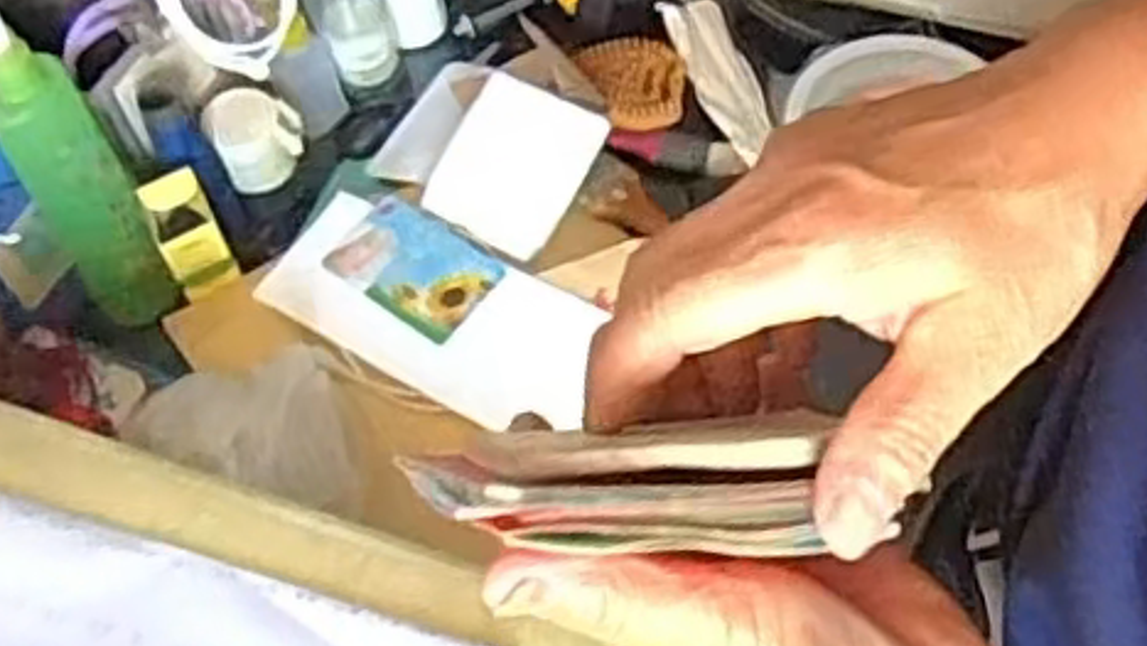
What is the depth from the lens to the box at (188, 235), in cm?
69.0
